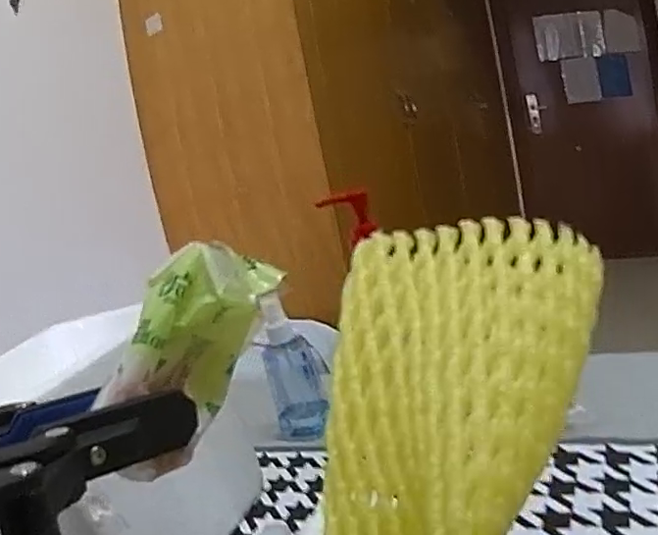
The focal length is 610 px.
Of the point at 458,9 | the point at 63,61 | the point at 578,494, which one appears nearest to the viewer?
the point at 578,494

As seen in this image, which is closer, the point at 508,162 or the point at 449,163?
the point at 449,163

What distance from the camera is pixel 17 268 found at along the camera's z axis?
1.36m

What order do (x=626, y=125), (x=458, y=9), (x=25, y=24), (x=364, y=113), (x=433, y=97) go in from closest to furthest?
(x=25, y=24) < (x=364, y=113) < (x=433, y=97) < (x=458, y=9) < (x=626, y=125)

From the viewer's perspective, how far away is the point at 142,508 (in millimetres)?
322

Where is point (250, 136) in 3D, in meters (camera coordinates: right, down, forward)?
(-0.222, -0.361, 1.624)

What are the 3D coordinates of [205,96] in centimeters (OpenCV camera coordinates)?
(-36.3, -49.4, 165.4)

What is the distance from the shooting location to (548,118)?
3.60 m

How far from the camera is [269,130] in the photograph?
159.6cm

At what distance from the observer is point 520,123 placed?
3.70m

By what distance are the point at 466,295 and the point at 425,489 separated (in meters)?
0.04

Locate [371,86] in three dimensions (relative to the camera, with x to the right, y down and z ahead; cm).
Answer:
(11.2, -57.9, 186.5)

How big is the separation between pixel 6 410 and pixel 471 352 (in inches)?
6.18

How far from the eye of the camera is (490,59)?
3.57 metres

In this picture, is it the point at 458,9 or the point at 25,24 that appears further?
the point at 458,9

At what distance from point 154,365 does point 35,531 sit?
77 mm

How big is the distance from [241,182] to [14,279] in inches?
26.26

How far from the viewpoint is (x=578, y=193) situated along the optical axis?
11.896 feet

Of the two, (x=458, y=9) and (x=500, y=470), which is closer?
(x=500, y=470)

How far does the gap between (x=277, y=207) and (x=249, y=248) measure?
0.15m

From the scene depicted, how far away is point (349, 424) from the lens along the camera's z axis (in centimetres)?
13.6

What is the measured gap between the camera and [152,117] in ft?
5.75

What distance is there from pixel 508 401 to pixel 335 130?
62.02 inches
